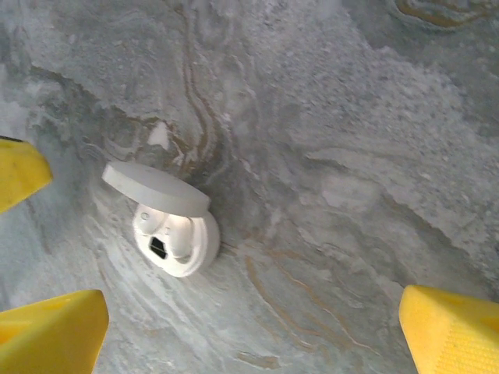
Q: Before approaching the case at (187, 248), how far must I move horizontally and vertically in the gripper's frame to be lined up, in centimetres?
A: left: 3.3 centimeters; down: 2.3 centimeters
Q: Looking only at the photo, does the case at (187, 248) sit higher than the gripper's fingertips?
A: yes
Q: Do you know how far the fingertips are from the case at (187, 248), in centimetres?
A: roughly 7.1 centimeters
